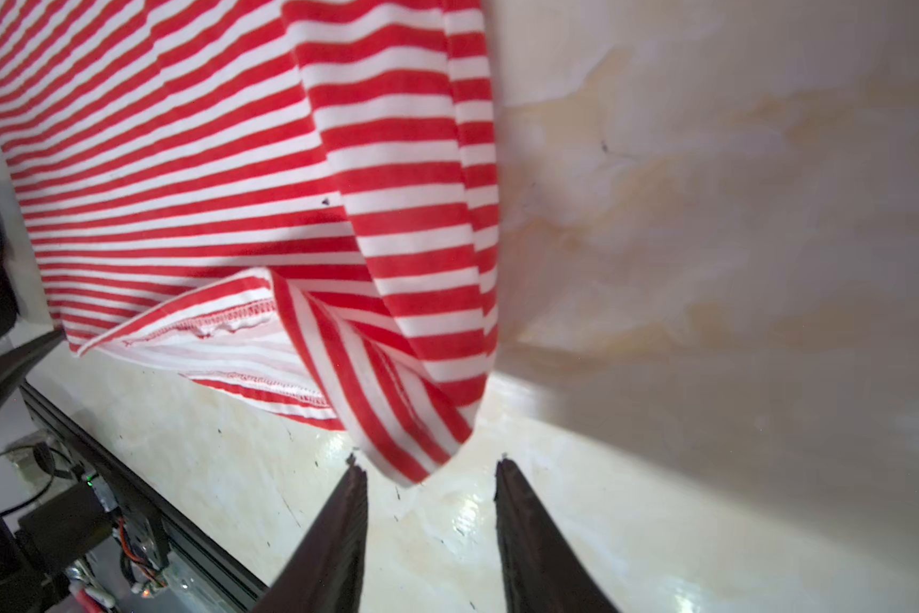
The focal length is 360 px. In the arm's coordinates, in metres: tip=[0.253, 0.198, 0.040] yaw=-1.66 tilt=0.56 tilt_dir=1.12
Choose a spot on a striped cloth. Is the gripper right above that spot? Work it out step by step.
Striped cloth: pixel (246, 126)
Going straight down, the gripper lands at: (484, 419)
Gap right in the picture ≈ -0.084 m
Gap up in the picture ≈ 0.089 m
Picture right, in the arm's axes = (cos(yaw), sin(yaw)) = (cos(-1.66), sin(-1.66)) = (-0.089, -0.996)
Picture up, in the arm's axes = (-sin(yaw), cos(yaw)) = (0.996, -0.089)
Move = gap right * picture right + gap up * picture up = -0.084 * (-0.089, -0.996) + 0.089 * (0.996, -0.089) = (0.096, 0.076) m
Target = tip + move = (0.253, 0.198) + (0.096, 0.076) = (0.349, 0.274) m
Length of the move = sqrt(0.096^2 + 0.076^2) = 0.122 m
Lined up (within 0.02 m)? 0.122 >= 0.02, so no
